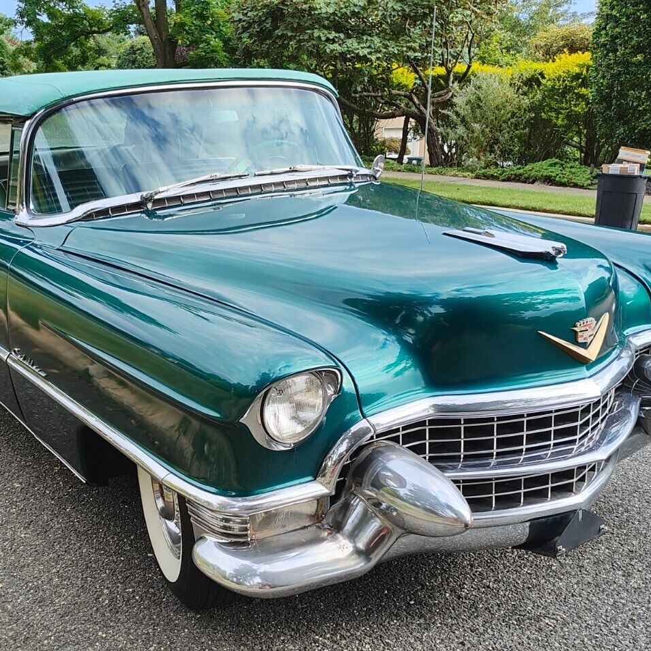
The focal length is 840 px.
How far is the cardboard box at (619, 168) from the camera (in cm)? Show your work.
Endpoints: (601, 167), (640, 169)
Actual span ≈ 32.1 cm
Span in pixels = √((640 - 601)² + (169 - 167)²) = 39 px
Distance from the camera = focal length · actual span / span in pixels = 840 · 32.1 / 39 = 691.4 cm
